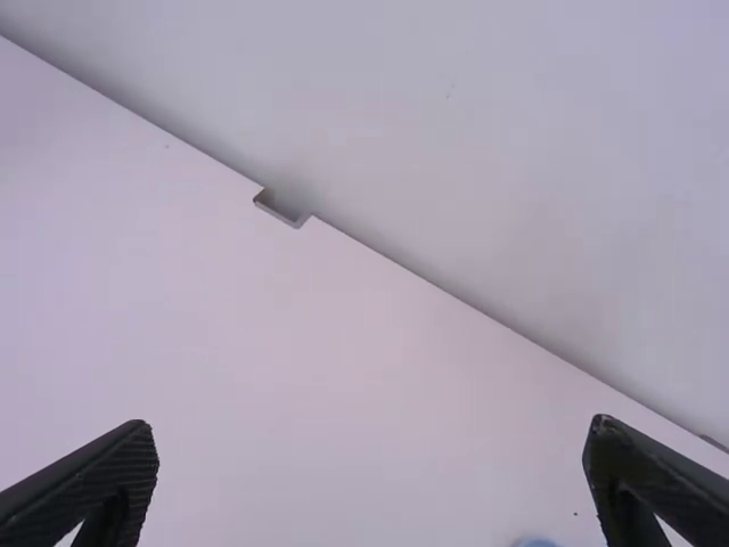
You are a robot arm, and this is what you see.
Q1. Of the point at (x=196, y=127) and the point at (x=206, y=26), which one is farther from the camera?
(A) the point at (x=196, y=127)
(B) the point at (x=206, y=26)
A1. (A)

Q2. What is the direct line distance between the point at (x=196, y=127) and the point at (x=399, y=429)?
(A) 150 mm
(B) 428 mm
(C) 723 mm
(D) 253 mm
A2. (B)

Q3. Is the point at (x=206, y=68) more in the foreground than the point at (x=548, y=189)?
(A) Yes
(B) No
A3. (B)

